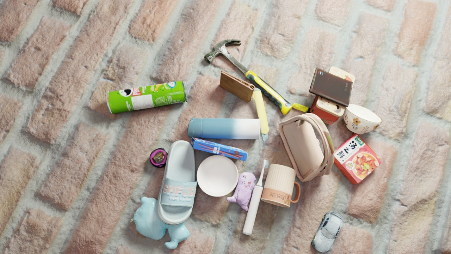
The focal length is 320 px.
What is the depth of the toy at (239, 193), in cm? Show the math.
Opposite edges: (251, 172), (234, 202)
True size parallel to the image plane: about 10.1 cm
Size in the image = sqrt((251 - 234)^2 + (202 - 172)^2) = 34 px
Distance from the camera = focal length * true size / size in the image = 320 * 10.1 / 34 = 95.1 cm
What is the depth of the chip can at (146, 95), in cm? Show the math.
Opposite edges: (106, 102), (184, 91)
True size parallel to the image plane: about 24.4 cm
Size in the image = sqrt((184 - 106)^2 + (102 - 91)^2) = 79 px
Distance from the camera = focal length * true size / size in the image = 320 * 24.4 / 79 = 98.8 cm
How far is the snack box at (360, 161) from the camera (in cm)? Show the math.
Opposite edges: (341, 143), (369, 174)
True size parallel to the image plane: about 12.5 cm
Size in the image = sqrt((369 - 341)^2 + (174 - 143)^2) = 42 px
Distance from the camera = focal length * true size / size in the image = 320 * 12.5 / 42 = 95.2 cm
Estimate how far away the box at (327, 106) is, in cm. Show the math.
Opposite edges: (348, 72), (323, 122)
True size parallel to the image plane: about 17.4 cm
Size in the image = sqrt((348 - 323)^2 + (122 - 72)^2) = 56 px
Distance from the camera = focal length * true size / size in the image = 320 * 17.4 / 56 = 99.4 cm
